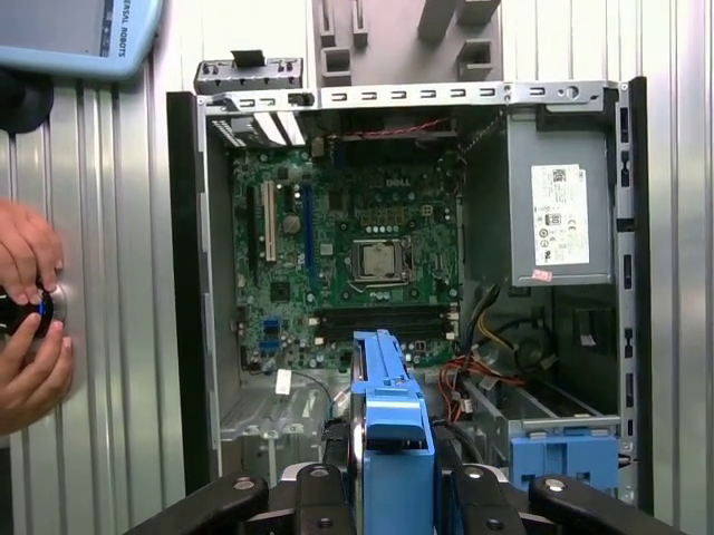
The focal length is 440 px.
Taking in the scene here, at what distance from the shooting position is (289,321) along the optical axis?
0.485m

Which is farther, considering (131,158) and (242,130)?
(131,158)

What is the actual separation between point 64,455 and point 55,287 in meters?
0.199

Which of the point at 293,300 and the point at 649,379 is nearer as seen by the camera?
the point at 649,379

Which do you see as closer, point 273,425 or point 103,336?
point 273,425

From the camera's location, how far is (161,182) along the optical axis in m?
0.499

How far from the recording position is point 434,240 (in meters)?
0.484

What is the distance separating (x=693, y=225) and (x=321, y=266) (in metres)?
0.429

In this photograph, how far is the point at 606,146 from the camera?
13.42 inches

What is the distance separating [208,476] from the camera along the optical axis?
1.088 feet

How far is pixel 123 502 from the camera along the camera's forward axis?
0.511 m

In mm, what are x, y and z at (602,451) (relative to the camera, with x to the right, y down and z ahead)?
(189, 138, 336)

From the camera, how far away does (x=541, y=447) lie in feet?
1.103

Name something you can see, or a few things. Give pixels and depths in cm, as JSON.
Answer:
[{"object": "blue carrier", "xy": [391, 429], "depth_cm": 12.9}, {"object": "fixed blue bracket", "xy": [565, 463], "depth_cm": 33.8}]

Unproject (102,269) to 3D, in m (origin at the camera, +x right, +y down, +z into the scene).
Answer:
(-0.293, -0.004, 0.503)

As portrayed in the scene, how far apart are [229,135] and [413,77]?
216mm

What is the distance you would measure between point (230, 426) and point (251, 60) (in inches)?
12.14

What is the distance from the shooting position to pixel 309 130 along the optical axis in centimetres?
40.6
